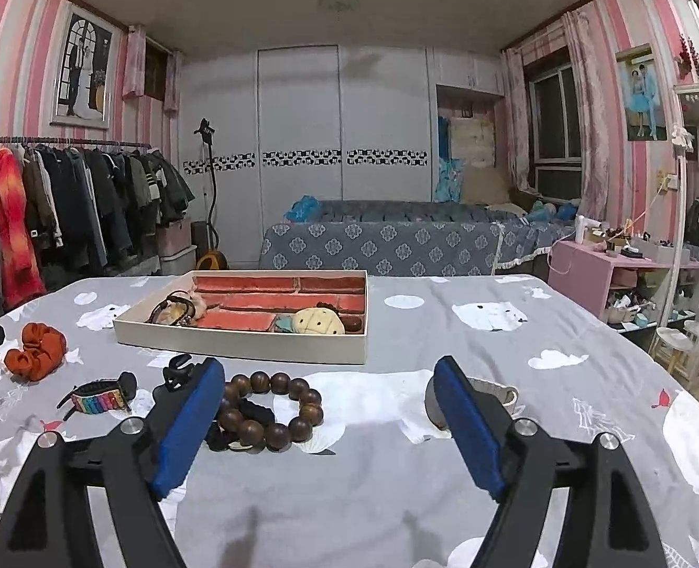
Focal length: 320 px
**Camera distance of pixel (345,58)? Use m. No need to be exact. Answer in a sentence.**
Pixel (345,58) appears at a camera distance of 3.01 m.

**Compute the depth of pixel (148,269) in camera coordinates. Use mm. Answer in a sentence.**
Relative to the camera, pixel (148,269) sits at a depth of 2294 mm.

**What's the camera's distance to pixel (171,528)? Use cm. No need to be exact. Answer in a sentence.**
The depth of pixel (171,528) is 13 cm.

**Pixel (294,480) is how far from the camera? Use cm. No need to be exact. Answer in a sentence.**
The range from the camera to pixel (294,480) is 19 cm.

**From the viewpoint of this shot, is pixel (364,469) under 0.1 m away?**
no

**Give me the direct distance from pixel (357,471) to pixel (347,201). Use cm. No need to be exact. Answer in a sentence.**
A string stretched from pixel (357,471) to pixel (347,201) would measure 340 cm.

